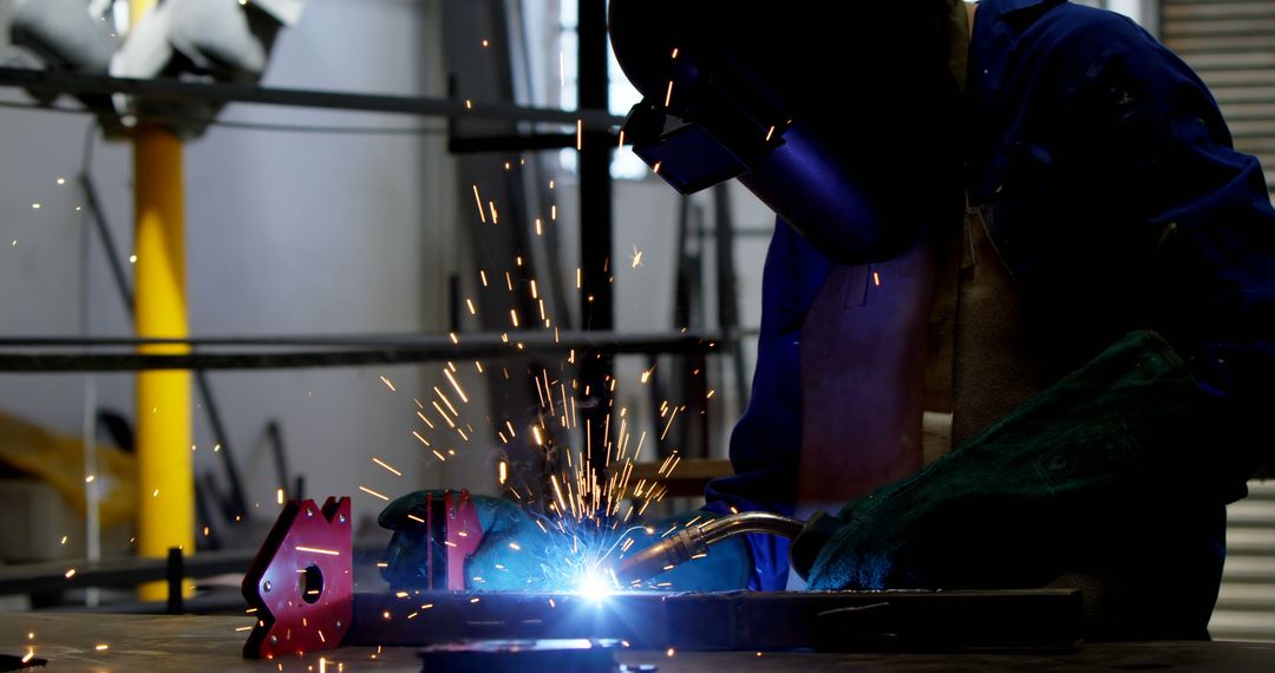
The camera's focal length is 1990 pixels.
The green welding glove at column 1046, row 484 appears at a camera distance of 5.1 ft.
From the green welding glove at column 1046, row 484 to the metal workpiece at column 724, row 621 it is 1.0 ft.
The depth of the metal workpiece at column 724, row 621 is 4.8 ft.
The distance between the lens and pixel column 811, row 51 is 5.6 ft.
